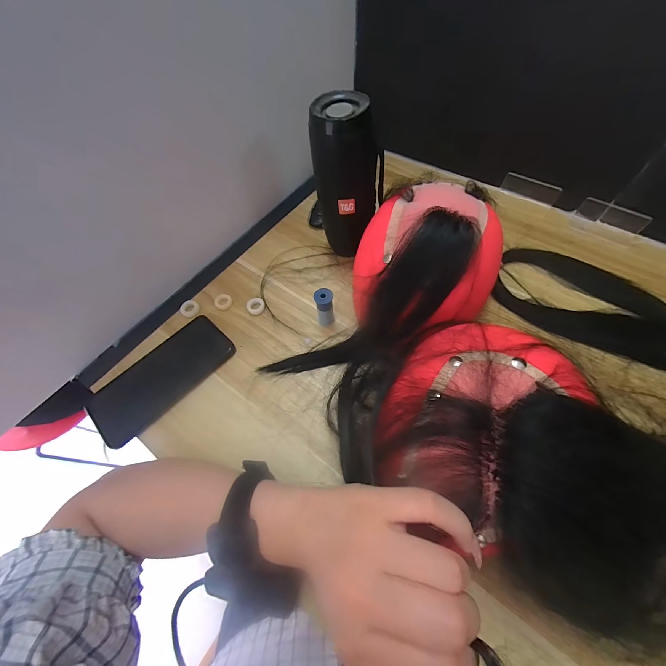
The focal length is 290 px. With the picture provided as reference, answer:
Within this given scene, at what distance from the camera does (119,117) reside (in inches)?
9.32

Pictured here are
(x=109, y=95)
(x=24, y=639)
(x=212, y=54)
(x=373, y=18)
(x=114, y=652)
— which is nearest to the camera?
(x=24, y=639)

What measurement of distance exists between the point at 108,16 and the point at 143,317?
28.5 centimetres

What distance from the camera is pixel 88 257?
0.241 metres

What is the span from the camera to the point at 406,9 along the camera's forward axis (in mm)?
435

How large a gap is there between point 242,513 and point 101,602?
10.0 cm

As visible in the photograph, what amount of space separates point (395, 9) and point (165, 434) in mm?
667

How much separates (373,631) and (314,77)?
0.602 metres

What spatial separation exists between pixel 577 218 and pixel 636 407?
285 millimetres

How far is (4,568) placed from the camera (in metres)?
0.201

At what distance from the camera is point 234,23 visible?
0.327m

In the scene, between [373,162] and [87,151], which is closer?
[87,151]

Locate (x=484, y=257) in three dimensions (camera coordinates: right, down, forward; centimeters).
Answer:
(14.8, -7.4, 28.1)

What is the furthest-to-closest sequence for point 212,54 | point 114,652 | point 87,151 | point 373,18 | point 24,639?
point 373,18 → point 212,54 → point 87,151 → point 114,652 → point 24,639

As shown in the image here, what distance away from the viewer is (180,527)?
0.260 meters

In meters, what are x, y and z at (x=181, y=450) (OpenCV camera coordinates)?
(-0.158, 0.123, 0.302)

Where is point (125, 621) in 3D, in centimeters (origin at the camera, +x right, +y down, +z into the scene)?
(-13.5, 18.8, 18.7)

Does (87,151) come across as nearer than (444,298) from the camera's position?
Yes

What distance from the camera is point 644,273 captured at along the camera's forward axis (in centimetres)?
38.1

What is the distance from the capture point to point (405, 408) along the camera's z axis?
21.8cm

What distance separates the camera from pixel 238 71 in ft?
1.148

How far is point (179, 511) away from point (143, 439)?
92mm

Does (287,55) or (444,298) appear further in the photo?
(287,55)
